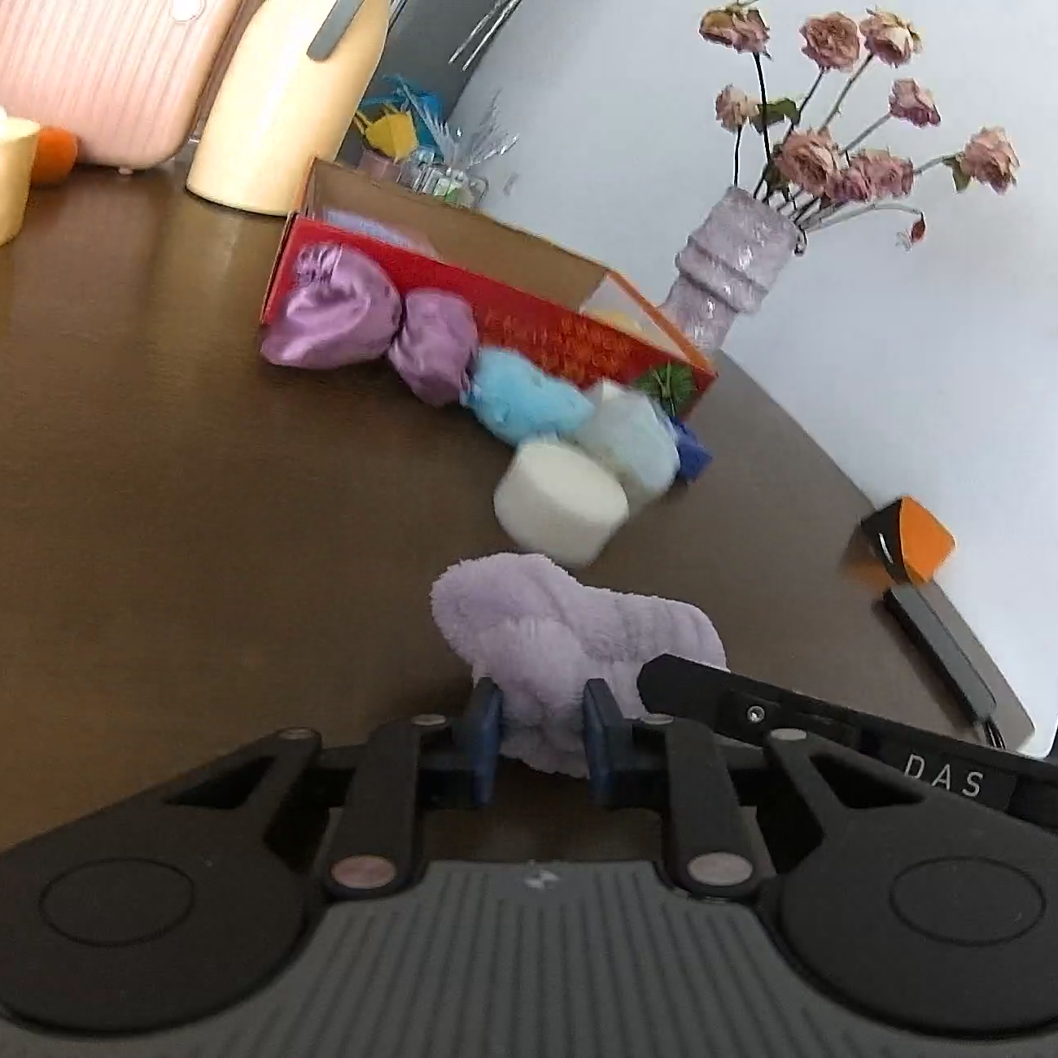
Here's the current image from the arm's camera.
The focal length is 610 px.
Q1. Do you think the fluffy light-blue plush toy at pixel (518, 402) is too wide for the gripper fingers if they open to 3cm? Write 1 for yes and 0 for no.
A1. 1

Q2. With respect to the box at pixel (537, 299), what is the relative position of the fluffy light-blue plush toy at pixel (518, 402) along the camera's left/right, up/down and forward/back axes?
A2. 0.9cm to the left, 7.5cm down, 3.2cm back

